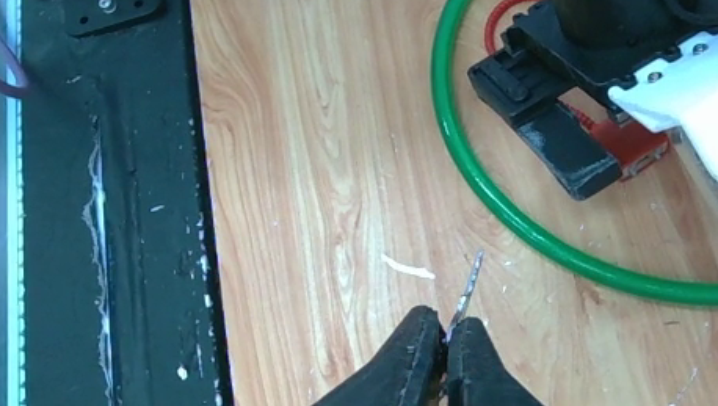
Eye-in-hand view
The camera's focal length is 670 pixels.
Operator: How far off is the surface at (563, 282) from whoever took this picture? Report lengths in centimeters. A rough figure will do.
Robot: 35 cm
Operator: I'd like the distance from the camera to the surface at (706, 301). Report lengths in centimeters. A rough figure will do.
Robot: 31 cm
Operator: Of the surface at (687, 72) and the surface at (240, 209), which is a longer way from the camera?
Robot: the surface at (240, 209)
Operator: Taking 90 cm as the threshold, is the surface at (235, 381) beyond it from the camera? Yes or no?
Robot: no
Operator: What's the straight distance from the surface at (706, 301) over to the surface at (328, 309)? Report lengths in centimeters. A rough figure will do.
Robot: 20 cm
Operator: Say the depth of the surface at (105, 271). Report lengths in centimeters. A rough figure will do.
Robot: 43 cm
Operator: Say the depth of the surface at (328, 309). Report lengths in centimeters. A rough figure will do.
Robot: 38 cm
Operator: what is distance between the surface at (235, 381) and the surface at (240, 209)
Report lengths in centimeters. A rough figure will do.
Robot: 10 cm
